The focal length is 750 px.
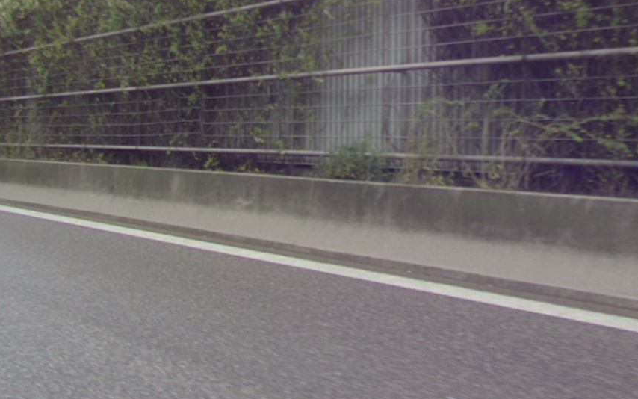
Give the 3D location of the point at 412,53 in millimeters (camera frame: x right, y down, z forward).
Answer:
(1109, -1688, 8727)

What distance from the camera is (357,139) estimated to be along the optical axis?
9444 mm

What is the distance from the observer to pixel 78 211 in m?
13.1

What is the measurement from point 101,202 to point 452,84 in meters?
6.97

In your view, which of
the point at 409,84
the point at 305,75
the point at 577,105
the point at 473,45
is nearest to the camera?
the point at 577,105

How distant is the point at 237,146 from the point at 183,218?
1.49 m

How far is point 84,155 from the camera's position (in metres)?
15.4

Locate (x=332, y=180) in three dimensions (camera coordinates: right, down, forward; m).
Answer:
(0.17, -0.22, 8.70)

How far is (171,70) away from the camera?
12536 millimetres

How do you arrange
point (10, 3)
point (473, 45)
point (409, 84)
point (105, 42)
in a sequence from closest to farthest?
point (473, 45) → point (409, 84) → point (105, 42) → point (10, 3)

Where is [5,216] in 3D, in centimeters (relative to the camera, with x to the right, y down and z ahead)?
(-516, 22, 1365)

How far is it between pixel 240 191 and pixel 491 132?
3.54 m

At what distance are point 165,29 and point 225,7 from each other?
6.71 ft

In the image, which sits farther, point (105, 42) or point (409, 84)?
point (105, 42)

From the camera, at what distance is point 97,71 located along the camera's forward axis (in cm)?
1453

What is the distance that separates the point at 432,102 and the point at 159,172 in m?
5.21

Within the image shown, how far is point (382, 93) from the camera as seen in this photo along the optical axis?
913 cm

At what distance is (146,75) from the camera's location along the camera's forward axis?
13.1 meters

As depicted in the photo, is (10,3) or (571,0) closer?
(571,0)

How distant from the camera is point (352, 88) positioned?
959 centimetres

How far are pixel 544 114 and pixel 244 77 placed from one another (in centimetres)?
528

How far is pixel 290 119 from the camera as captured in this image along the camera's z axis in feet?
34.6
